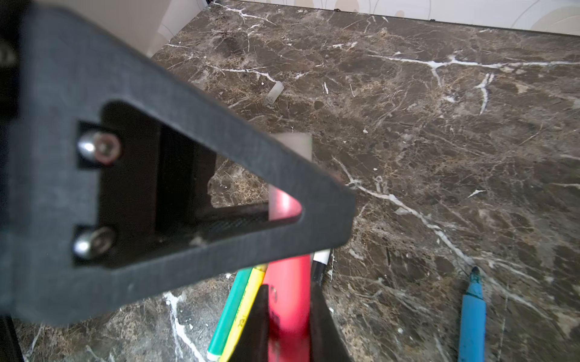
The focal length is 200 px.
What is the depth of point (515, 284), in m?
0.177
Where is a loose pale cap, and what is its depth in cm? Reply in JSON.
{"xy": [274, 92], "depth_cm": 34.5}
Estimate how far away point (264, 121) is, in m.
0.329
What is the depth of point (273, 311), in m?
0.076
